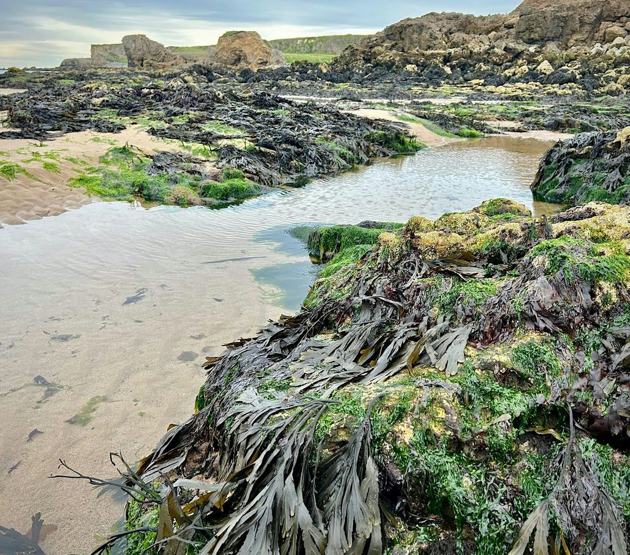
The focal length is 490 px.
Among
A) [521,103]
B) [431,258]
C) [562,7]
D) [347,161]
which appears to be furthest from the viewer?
[562,7]

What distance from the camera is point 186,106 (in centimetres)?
1462

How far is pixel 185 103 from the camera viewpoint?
48.9ft

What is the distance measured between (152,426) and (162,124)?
439 inches

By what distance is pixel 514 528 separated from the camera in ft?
4.88

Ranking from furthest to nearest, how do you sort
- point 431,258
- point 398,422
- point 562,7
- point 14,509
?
point 562,7
point 431,258
point 14,509
point 398,422

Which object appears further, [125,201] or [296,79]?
[296,79]

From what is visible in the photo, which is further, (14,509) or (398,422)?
(14,509)

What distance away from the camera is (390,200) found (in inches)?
316

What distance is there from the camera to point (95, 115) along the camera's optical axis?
1316cm

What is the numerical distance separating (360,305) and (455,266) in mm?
564

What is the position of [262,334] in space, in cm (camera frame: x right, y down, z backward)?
(-30, 33, -280)

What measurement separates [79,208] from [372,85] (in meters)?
29.2

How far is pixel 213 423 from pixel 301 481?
0.64 metres

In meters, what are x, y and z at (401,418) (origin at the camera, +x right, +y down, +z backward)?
(0.31, 0.50, -1.72)

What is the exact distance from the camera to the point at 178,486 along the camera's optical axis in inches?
65.8

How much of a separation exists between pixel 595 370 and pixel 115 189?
7.91m

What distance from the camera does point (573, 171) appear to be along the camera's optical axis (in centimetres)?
799

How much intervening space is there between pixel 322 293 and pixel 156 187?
5681 mm

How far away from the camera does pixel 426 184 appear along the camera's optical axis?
9.12m

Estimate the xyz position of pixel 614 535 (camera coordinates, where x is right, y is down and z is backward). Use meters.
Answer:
(0.85, 0.73, -1.39)

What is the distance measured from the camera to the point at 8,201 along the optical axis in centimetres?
670
